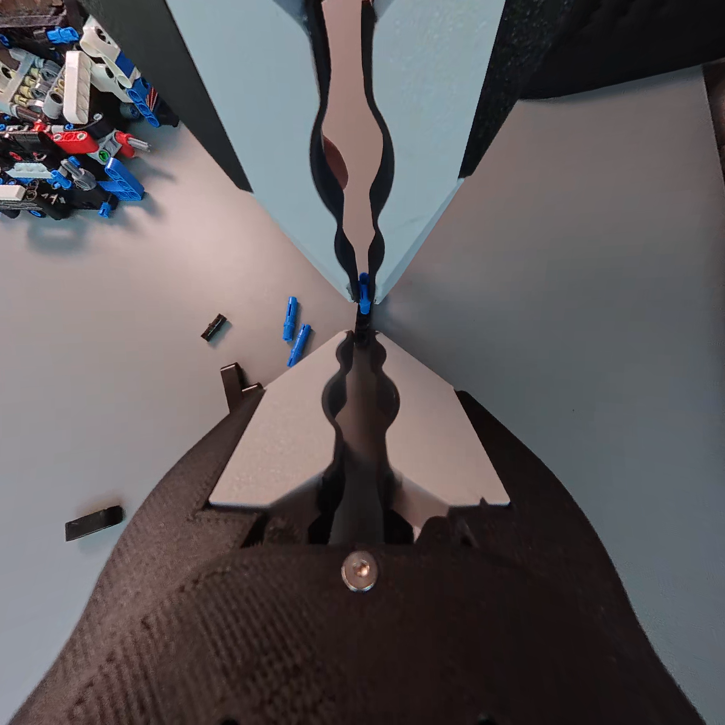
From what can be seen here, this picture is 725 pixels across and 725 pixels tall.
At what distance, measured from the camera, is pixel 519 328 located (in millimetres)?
152

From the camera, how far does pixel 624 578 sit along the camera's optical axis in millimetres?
119

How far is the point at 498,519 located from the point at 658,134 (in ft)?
0.808

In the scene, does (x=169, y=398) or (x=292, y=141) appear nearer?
(x=292, y=141)

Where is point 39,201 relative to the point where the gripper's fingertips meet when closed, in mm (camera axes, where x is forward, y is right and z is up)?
(23, -187, 79)

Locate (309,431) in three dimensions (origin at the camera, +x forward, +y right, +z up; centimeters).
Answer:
(8.1, -1.4, -1.8)

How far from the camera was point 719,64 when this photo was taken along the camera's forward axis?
7.56 inches

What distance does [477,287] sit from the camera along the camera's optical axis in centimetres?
16.0

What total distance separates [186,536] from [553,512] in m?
0.073

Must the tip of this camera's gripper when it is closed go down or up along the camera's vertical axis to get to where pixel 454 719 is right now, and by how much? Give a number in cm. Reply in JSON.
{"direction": "down", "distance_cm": 5.8}

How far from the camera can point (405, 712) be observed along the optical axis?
0.122 ft

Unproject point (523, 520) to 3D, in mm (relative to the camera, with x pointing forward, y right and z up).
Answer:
(61, 33, -32)

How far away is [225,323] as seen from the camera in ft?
0.549

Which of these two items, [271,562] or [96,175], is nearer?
[271,562]

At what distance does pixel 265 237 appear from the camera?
0.182 m

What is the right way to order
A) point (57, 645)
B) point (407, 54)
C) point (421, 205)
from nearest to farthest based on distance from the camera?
point (407, 54)
point (421, 205)
point (57, 645)

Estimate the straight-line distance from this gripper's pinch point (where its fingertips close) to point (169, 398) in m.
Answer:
0.106

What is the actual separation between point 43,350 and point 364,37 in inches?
8.63

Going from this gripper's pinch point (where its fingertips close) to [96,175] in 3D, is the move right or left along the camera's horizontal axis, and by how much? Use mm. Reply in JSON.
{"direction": "left", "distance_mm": 175}

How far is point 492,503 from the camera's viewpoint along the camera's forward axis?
6.4 centimetres

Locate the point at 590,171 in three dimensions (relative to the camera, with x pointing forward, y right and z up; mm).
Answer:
(174, 130, 109)

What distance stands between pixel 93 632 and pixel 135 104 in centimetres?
28.7

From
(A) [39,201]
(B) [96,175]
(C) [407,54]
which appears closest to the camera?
(C) [407,54]

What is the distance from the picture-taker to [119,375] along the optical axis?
164 mm

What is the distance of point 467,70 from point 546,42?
0.051ft

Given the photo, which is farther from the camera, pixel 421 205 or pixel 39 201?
pixel 39 201

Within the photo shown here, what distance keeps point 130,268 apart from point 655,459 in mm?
287
